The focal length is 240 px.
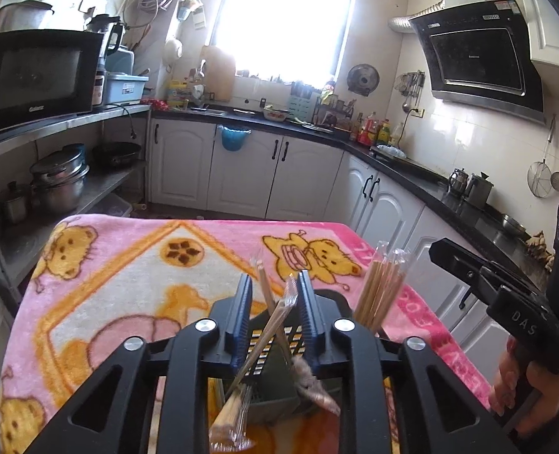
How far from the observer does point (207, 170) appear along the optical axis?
141.7cm

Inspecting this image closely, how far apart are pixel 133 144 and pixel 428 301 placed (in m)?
1.680

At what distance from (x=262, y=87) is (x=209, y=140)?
0.770 m

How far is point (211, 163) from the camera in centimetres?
139.4

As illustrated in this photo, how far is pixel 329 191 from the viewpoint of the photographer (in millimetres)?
1587

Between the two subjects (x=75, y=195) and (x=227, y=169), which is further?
(x=227, y=169)

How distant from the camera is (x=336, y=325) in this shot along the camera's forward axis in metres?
0.077

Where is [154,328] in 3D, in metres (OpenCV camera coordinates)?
(-0.174, 0.144, 0.278)

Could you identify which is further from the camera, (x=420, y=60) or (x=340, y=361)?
(x=420, y=60)

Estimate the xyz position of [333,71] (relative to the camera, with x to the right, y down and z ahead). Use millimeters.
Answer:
(491, -1369, 1728)

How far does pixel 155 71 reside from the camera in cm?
123.3

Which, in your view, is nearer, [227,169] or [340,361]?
[340,361]

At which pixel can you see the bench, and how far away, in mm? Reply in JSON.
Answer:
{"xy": [117, 288], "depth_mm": 311}

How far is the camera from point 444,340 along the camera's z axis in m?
0.358

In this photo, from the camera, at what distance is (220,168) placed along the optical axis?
142.0 cm

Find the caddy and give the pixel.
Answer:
(271, 384)

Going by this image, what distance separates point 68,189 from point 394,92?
2.349m

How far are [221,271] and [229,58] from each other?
1.813 meters

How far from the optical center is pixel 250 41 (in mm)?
1540
